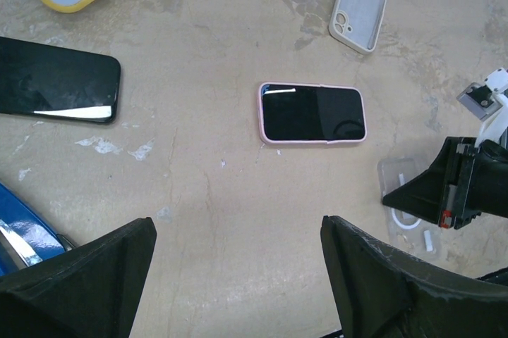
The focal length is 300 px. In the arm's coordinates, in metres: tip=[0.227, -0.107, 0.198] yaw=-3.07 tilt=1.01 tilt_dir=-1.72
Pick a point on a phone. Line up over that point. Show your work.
Phone: pixel (16, 77)
Where the gripper would land: (189, 219)
Offset right in the image ≈ -0.164 m
Offset up in the image ≈ 0.129 m
Image right, in the arm's axes = (cos(yaw), sin(yaw)) = (cos(-3.07), sin(-3.07)) = (-0.997, -0.072)
Image up, in the arm's axes = (-sin(yaw), cos(yaw)) = (0.072, -0.997)
Move = offset right * image right + offset up * image up = -0.164 * (-0.997, -0.072) + 0.129 * (0.072, -0.997) = (0.173, -0.117) m
Target = tip + move = (0.227, -0.107) + (0.173, -0.117) = (0.400, -0.224) m
Length of the move = sqrt(0.173^2 + (-0.117)^2) = 0.209 m
Lined up to begin with (within 0.02 m)? 0.209 >= 0.02, so no
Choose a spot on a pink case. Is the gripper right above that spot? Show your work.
Pink case: pixel (268, 141)
Where the gripper would land: (189, 219)
Offset right in the image ≈ 0.088 m
Offset up in the image ≈ 0.090 m
Image right, in the arm's axes = (cos(yaw), sin(yaw)) = (cos(-3.07), sin(-3.07)) = (-0.997, -0.072)
Image up, in the arm's axes = (-sin(yaw), cos(yaw)) = (0.072, -0.997)
Move = offset right * image right + offset up * image up = 0.088 * (-0.997, -0.072) + 0.090 * (0.072, -0.997) = (-0.081, -0.096) m
Target = tip + move = (0.227, -0.107) + (-0.081, -0.096) = (0.146, -0.203) m
Length of the move = sqrt((-0.081)^2 + (-0.096)^2) = 0.126 m
Lined up (within 0.02 m)? 0.126 >= 0.02, so no
